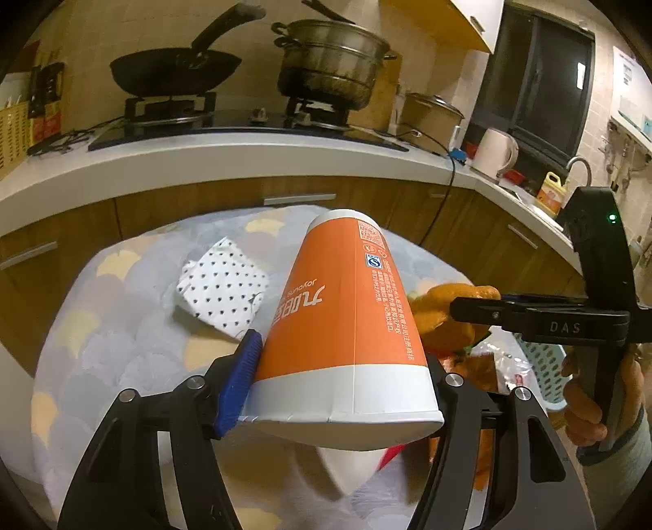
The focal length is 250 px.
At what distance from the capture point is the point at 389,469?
0.141 metres

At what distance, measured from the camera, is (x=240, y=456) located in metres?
0.128

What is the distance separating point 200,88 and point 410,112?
810 millimetres

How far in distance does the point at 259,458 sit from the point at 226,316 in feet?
0.376

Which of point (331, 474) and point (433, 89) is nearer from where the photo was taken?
point (331, 474)

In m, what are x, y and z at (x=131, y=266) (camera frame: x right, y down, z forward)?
(-0.207, -0.004, 0.207)

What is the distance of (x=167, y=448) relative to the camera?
0.111m

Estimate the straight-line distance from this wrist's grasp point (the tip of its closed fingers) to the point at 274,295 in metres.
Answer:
0.127

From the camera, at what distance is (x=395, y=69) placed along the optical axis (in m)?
0.887

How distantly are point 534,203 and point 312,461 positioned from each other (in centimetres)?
146.0

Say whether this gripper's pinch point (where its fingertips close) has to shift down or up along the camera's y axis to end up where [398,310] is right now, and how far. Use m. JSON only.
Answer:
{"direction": "up", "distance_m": 0.019}

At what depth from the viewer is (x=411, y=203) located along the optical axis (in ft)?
2.120

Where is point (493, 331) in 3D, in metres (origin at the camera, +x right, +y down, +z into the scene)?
(0.238, 0.088, 0.293)

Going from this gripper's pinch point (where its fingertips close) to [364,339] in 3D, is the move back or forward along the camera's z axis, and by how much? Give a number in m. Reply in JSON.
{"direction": "back", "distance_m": 0.052}

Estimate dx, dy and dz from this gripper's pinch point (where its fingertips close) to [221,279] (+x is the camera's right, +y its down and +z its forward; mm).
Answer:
(-89, -27, 71)

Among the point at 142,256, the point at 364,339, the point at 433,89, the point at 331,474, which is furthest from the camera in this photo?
the point at 433,89

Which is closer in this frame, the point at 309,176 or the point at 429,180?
the point at 309,176

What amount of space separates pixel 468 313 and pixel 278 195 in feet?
1.091

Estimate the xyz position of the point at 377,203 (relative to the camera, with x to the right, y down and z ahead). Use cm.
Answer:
(12.1, -15.6, 56.1)

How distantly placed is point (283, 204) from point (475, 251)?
82.0cm

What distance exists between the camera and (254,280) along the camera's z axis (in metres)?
0.228

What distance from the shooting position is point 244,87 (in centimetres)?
66.4

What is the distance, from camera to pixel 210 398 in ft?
0.220

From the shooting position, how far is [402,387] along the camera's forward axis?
0.066 metres

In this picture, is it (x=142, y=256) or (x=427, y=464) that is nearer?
(x=427, y=464)

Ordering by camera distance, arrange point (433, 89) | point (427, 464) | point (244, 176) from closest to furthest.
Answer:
point (427, 464), point (244, 176), point (433, 89)

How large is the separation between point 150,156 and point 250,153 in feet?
0.452
